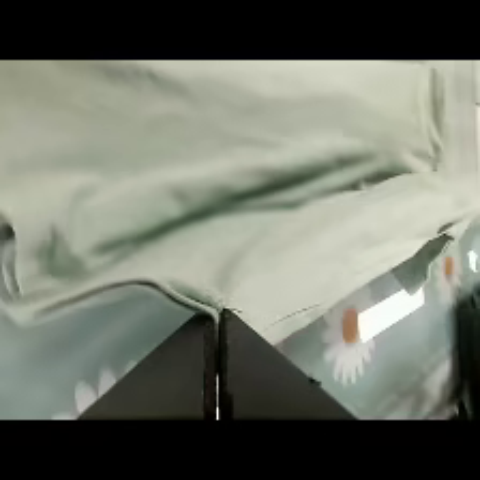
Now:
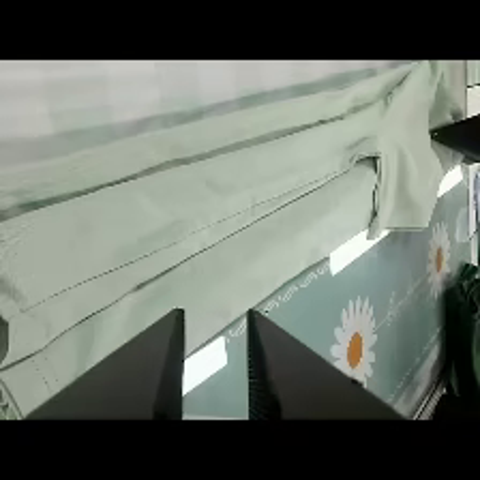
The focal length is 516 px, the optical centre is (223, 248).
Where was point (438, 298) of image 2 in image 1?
[448, 311]
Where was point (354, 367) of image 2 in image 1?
[349, 344]
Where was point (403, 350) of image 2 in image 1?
[407, 349]
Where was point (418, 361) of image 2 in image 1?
[425, 368]
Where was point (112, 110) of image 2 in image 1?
out of view
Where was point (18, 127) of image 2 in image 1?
out of view
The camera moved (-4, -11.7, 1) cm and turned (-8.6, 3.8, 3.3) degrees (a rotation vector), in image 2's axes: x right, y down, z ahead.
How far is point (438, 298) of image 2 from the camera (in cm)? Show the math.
Match in image 1: (448, 311)
Lens distortion: small
Corrected for the turn = (448, 311) rotated by (8.6, -3.8, -3.3) degrees = (408, 221)
Shift in y = 221 − 298 = -77 px
Pixels from centre = 221 − 248 = -27 px
Depth = (focal length × move down − pixels from centre × move ahead) ÷ shift = (516 × (-11.7) − (-27) × 1) ÷ (-77) = (-6037.2 − (-27)) ÷ (-77) = -6010.2 ÷ (-77) = 78.1 cm
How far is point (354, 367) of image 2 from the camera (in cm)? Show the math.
Match in image 1: (349, 344)
Lens distortion: small
Corrected for the turn = (349, 344) rotated by (8.6, -3.8, -3.3) degrees = (315, 259)
Shift in y = 259 − 367 = -108 px
Pixels from centre = 259 − 248 = 11 px
Depth = (focal length × move down − pixels from centre × move ahead) ÷ shift = (516 × (-11.7) − 11 × 1) ÷ (-108) = (-6037.2 − 11) ÷ (-108) = -6048.2 ÷ (-108) = 56.0 cm
